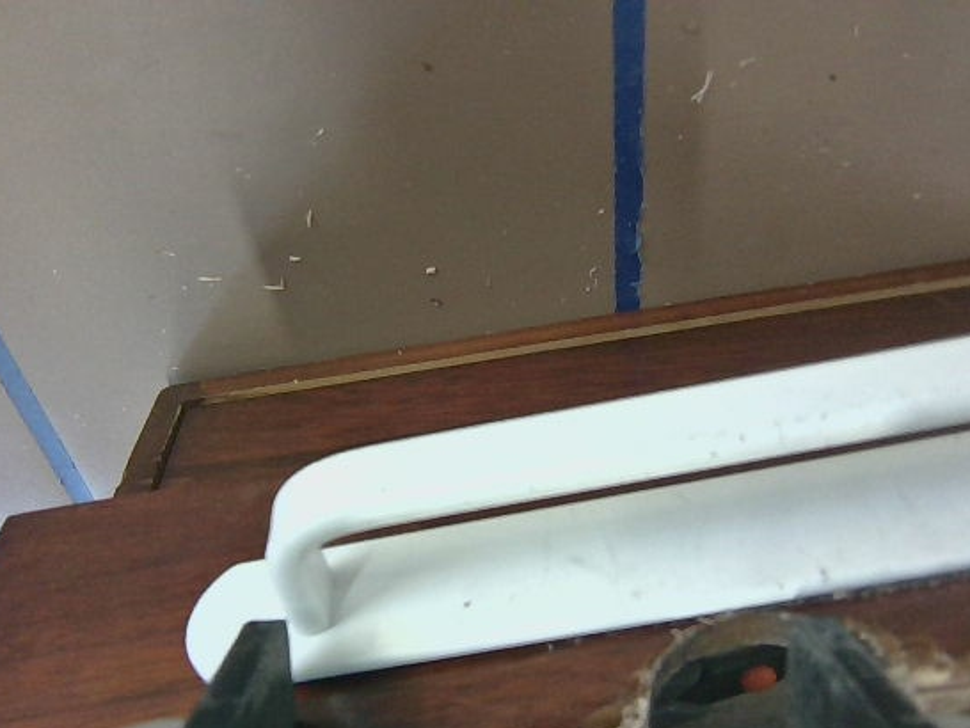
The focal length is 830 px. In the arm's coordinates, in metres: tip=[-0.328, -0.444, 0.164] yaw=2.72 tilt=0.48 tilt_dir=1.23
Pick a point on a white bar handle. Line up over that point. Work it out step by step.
White bar handle: at (967, 380)
Going straight down, the gripper lands at: (494, 229)
Gap right in the image ≈ 0.090 m
Gap up in the image ≈ 0.028 m (measured in the arm's xy plane; from this camera angle, the point appears below the landing spot)
Image right, in the arm's axes = (cos(yaw), sin(yaw)) = (cos(2.72), sin(2.72)) = (-0.912, 0.409)
Image up, in the arm's axes = (-sin(yaw), cos(yaw)) = (-0.409, -0.912)
Move = gap right × image right + gap up × image up = 0.090 × (-0.912, 0.409) + 0.028 × (-0.409, -0.912) = (-0.094, 0.011) m
New position = tip + move = (-0.328, -0.444) + (-0.094, 0.011) = (-0.422, -0.433) m
Length of the move = √((-0.094)² + 0.011²) = 0.095 m
Lined up already (within 0.02 m)? 0.095 ≥ 0.02, so no
